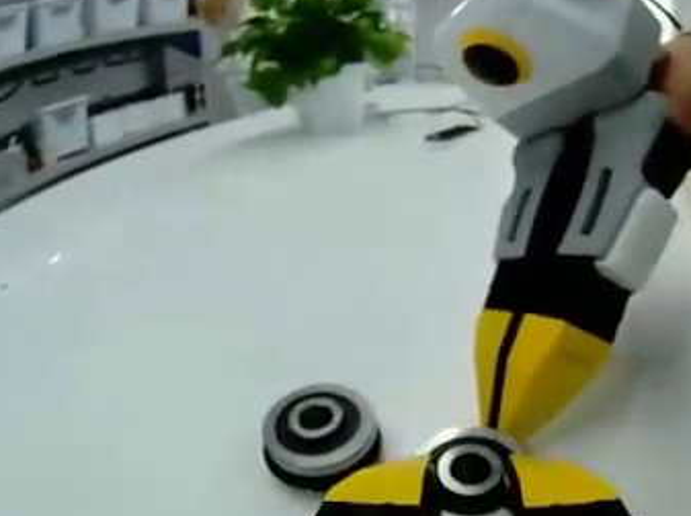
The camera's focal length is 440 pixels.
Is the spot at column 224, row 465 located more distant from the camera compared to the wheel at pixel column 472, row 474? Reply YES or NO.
YES.

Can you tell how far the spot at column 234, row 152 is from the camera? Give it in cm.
75.2 centimetres.

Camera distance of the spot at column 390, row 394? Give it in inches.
7.1 inches.

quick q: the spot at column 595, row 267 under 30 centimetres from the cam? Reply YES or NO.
YES.

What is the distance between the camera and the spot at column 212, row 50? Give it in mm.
2137 millimetres.

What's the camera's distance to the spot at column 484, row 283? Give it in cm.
24.9 centimetres.

